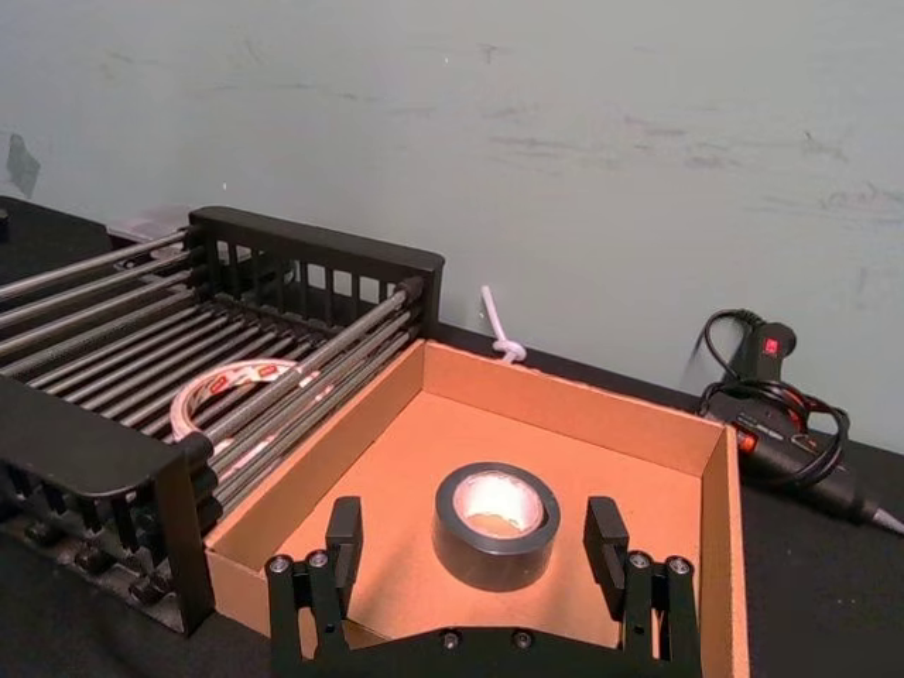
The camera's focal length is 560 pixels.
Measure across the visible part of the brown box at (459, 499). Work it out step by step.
Actual span ≈ 21.4 cm
Edge pixels: (263, 481), (740, 525)
Span in the image = √((740 - 263)² + (525 - 481)²) = 479 px
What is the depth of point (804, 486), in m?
0.304
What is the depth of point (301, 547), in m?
0.265
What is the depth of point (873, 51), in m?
0.305
